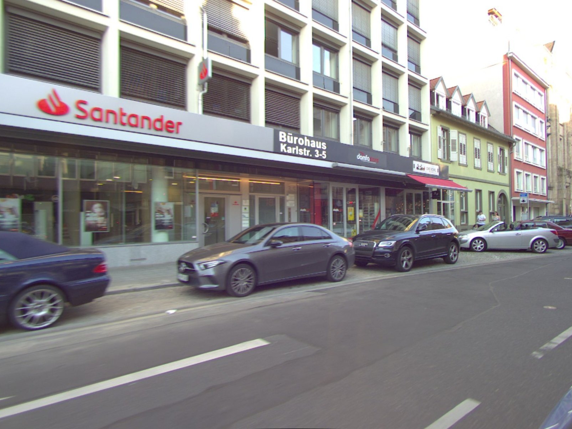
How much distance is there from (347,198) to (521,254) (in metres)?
9.09

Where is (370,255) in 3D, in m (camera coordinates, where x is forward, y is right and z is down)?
(10.13, 2.44, 1.13)

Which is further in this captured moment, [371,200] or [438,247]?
[371,200]

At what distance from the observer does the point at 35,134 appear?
899 cm

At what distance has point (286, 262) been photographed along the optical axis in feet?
25.5

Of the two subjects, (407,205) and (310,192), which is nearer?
(310,192)

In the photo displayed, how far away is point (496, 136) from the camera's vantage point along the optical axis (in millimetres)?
28967

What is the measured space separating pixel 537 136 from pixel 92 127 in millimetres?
41055

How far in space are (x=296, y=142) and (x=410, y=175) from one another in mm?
7899

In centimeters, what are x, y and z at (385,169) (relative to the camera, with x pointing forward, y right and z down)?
(1639, 465, -201)

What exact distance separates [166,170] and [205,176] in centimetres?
214

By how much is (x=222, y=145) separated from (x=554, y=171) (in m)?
45.1

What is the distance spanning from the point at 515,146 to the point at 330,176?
24.4m

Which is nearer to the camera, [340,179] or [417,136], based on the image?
[340,179]

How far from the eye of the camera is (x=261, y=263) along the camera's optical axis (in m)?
7.38

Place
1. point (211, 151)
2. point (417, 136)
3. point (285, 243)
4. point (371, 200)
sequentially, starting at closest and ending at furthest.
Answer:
point (285, 243)
point (211, 151)
point (371, 200)
point (417, 136)

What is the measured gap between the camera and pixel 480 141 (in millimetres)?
26908

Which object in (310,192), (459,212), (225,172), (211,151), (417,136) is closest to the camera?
(211,151)

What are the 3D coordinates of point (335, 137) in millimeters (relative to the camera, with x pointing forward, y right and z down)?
(17094, 2420, -3604)

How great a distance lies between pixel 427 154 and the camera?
2210cm

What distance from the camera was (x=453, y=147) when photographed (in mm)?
23743

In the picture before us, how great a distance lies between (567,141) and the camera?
43117 millimetres

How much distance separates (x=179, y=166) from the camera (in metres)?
11.5
